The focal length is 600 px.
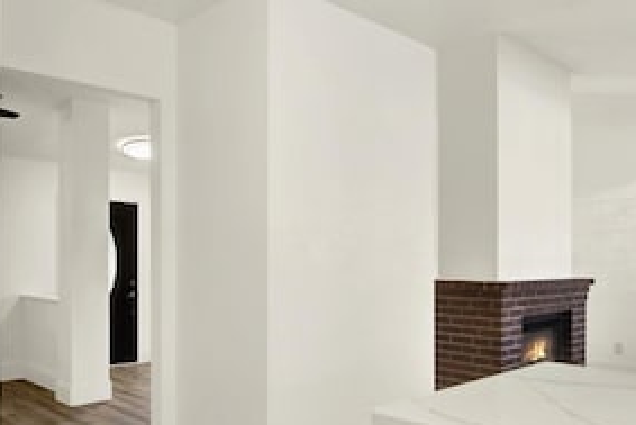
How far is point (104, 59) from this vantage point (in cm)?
294

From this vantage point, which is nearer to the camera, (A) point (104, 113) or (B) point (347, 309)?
(B) point (347, 309)

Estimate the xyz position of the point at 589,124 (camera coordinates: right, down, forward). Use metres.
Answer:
(2.97, -0.93, 6.29)

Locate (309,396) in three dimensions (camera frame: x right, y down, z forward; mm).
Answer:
(-30, 838, 2632)

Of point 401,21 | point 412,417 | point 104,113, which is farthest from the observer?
point 104,113

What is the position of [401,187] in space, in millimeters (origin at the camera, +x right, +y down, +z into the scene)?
(458, -120, 3162)

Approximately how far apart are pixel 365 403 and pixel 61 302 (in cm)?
366

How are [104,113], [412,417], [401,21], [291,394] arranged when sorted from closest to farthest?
1. [412,417]
2. [291,394]
3. [401,21]
4. [104,113]

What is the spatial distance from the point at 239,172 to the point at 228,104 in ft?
1.09

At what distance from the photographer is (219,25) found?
2919mm

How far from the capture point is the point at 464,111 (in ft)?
11.3

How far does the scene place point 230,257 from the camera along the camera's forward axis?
108 inches

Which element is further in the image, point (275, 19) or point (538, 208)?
point (538, 208)

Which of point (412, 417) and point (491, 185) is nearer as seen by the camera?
point (412, 417)

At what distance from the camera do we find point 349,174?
2.91m

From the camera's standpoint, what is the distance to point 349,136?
2926 mm

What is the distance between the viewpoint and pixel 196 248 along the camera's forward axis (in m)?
2.95

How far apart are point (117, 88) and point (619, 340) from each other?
600 centimetres

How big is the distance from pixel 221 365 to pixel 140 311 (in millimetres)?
5541

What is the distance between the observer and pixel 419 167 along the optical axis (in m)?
3.28

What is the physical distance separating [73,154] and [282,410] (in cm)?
377

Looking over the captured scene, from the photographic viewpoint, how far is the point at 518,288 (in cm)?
324

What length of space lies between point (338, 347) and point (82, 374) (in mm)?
3482
